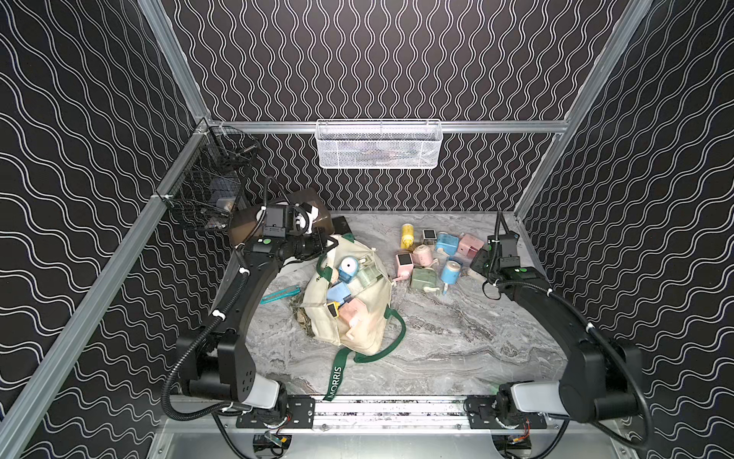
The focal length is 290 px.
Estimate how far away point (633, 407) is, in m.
0.428
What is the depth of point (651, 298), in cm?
65.9
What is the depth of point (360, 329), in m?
0.879
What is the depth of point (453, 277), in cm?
96.8
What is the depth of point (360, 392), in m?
0.795
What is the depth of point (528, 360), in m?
0.850
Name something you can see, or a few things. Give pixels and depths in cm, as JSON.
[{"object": "white wire basket", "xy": [418, 147], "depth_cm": 88.5}, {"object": "teal utility knife", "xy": [296, 289], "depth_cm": 98.6}]
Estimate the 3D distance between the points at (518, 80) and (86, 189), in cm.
154.0
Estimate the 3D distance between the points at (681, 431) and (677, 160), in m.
0.569
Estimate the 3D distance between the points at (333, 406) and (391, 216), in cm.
74.3
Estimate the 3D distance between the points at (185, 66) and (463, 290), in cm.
109.8
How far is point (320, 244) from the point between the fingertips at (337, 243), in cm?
11.1
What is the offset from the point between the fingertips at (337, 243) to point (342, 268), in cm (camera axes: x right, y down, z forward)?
0.6, 8.2, 10.0
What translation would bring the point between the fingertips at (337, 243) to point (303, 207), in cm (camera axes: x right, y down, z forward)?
-8.4, -9.6, -5.8
